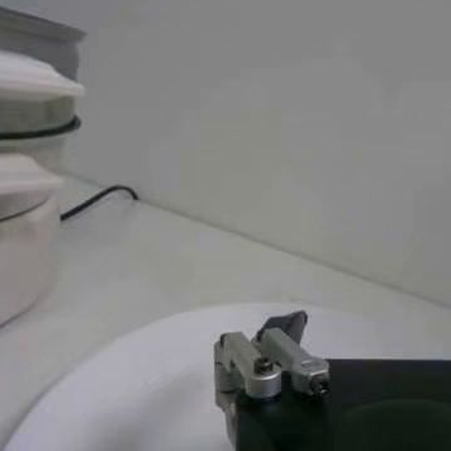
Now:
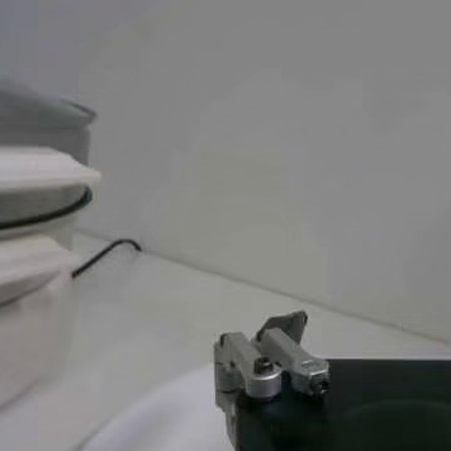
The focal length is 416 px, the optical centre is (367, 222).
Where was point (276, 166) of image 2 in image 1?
[281, 117]
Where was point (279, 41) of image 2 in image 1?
out of view
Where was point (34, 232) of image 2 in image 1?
[14, 150]
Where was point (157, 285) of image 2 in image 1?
[152, 234]
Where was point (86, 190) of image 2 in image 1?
[74, 117]
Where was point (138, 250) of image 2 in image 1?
[135, 198]
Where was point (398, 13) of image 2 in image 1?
out of view
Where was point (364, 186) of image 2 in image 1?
[372, 142]
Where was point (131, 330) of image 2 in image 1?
[122, 274]
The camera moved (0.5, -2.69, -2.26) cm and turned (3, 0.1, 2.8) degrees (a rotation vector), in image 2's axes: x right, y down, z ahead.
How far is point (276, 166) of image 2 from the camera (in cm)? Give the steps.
Match in image 1: (281, 117)
Lens distortion: small
Without the rotation = (281, 117) rotated by (-3, -0.1, -2.8) degrees = (277, 144)
Shift in y = 144 − 166 = -22 px
Pixels from centre = 144 − 222 = -78 px
Depth = (focal length × move down − pixels from centre × move ahead) / shift = (416 × (-2.69) − (-78) × (-2.26)) / (-22) = (-1119.04 − 176.28) / (-22) = -1295.32 / (-22) = 58.9 cm
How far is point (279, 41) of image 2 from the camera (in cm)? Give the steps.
Match in image 1: out of view, so can't triangulate
Estimated depth ≈ 55.5 cm
